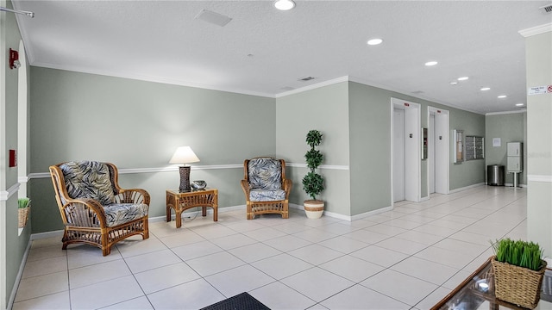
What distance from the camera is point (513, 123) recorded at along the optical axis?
30.5 ft

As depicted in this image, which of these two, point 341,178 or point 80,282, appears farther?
point 341,178

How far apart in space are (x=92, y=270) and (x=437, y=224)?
188 inches

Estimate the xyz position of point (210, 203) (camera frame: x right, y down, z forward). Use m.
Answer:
(-1.11, 0.82, 4.94)

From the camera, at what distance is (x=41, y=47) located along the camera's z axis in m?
3.53

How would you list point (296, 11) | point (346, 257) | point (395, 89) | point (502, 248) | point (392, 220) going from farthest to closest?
point (395, 89), point (392, 220), point (346, 257), point (296, 11), point (502, 248)

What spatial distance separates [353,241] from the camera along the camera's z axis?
151 inches

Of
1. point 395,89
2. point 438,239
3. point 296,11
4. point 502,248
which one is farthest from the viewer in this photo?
point 395,89

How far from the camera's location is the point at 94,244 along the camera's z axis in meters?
3.43

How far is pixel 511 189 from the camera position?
8516mm

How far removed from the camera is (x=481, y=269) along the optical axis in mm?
1740

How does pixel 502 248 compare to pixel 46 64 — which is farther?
pixel 46 64

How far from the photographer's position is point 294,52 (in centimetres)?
376

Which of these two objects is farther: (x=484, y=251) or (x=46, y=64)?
(x=46, y=64)

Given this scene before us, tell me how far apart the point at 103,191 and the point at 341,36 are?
3.64 meters

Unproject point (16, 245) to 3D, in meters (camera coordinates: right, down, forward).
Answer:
(-2.30, 0.81, 2.60)

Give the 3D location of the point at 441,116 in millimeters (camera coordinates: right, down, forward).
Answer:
(4355, -1012, 7730)

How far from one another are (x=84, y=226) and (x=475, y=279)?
3798 mm

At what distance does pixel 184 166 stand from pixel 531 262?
4.46 m

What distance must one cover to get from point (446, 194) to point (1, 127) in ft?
28.1

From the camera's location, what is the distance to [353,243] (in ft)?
12.4

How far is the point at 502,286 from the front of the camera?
56.9 inches

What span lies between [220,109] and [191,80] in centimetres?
82
